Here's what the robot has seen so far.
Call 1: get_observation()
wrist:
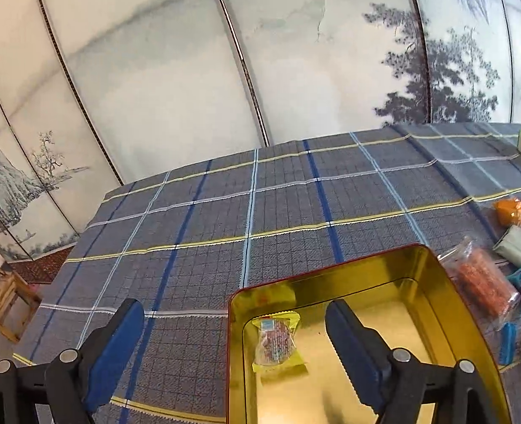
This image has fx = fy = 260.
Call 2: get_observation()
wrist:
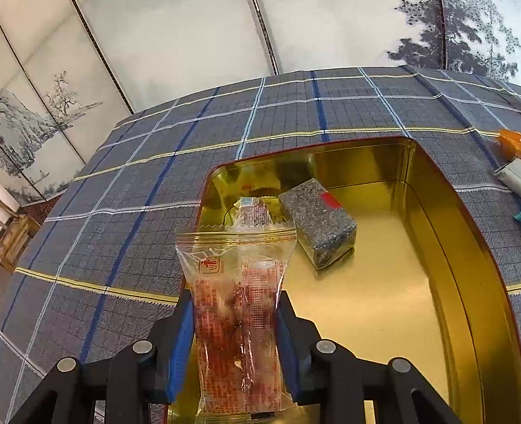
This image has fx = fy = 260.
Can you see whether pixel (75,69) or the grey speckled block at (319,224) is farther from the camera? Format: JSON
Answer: {"result": "pixel (75,69)"}
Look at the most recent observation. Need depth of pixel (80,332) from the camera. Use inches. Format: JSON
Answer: {"result_in": 6.8}
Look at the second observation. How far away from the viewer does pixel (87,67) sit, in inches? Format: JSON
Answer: {"result_in": 24.4}
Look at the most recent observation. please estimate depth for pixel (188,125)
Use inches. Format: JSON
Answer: {"result_in": 16.2}
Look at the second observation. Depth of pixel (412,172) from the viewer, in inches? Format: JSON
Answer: {"result_in": 7.4}
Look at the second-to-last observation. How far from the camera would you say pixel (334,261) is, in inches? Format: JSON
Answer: {"result_in": 10.0}
